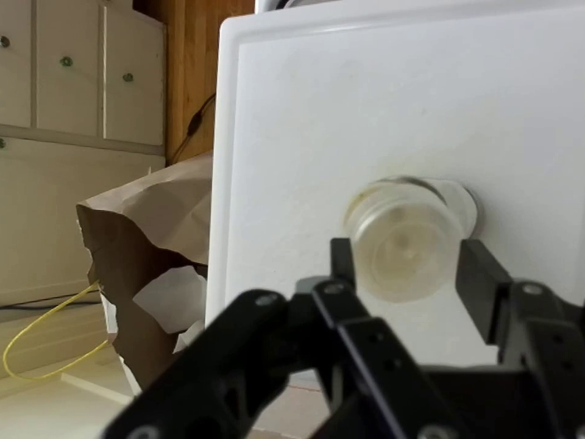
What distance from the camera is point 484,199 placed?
256mm

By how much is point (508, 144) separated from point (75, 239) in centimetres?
155.7

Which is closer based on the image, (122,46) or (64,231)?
(64,231)

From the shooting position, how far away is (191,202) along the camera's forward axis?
1.968 ft

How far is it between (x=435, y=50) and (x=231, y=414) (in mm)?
249

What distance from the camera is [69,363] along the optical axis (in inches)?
56.38

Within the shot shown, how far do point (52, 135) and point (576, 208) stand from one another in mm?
1557

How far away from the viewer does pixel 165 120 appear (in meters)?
1.85

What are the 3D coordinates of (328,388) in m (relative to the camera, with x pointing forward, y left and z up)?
(0.113, -0.009, -0.043)

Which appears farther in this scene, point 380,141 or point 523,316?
point 380,141

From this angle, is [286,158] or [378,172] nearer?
[378,172]

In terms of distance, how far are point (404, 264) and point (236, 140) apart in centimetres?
21.4

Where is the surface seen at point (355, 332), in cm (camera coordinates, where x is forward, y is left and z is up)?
(9.7, -1.4, -2.5)

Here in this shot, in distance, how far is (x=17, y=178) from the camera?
139.1 centimetres

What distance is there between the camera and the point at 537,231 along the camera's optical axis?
0.791 ft

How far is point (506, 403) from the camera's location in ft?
0.27

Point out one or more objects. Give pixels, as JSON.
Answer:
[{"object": "brown paper bag", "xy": [149, 244]}]

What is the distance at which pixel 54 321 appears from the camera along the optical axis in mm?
1445
